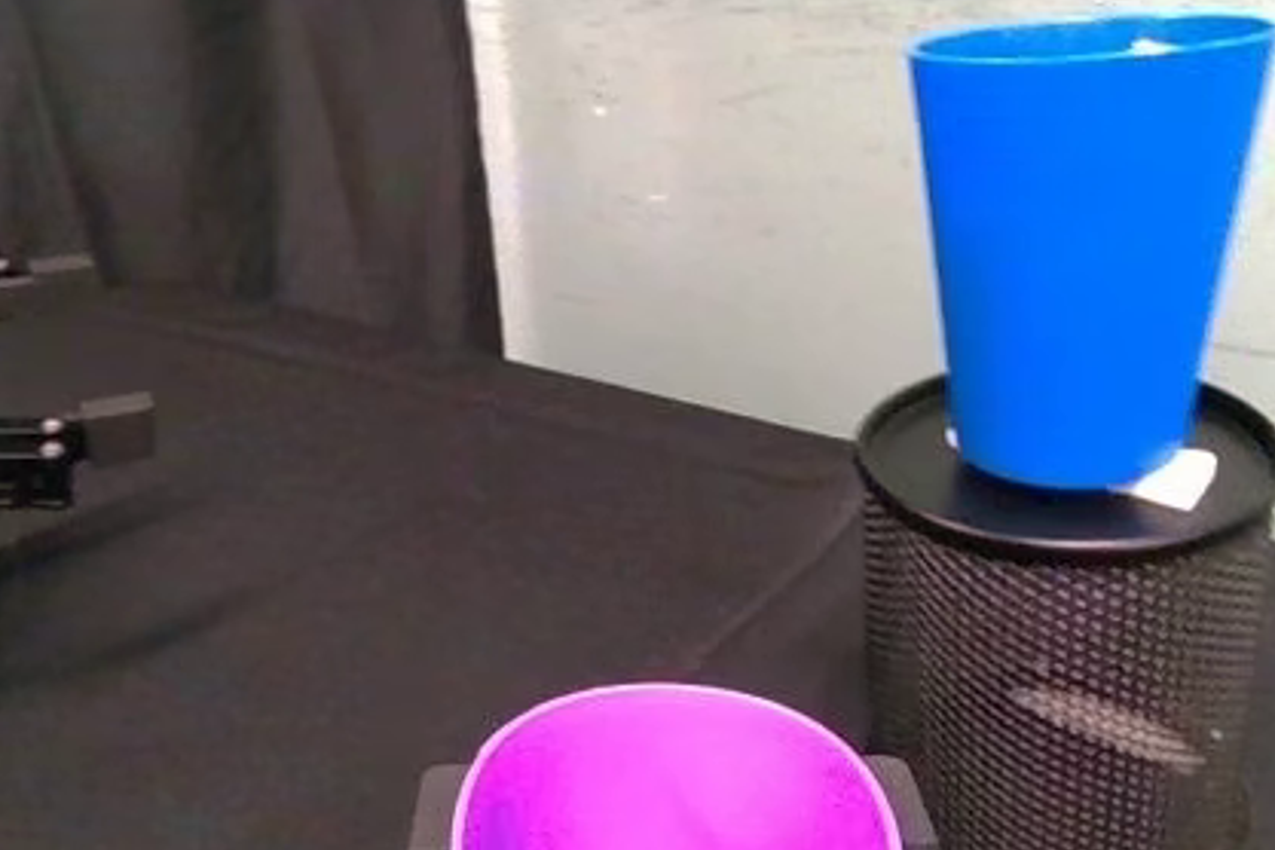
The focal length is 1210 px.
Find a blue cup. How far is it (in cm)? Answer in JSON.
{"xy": [1083, 142], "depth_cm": 19.7}
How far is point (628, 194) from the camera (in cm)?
91.9
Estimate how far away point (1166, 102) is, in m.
0.19
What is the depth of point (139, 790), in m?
0.33
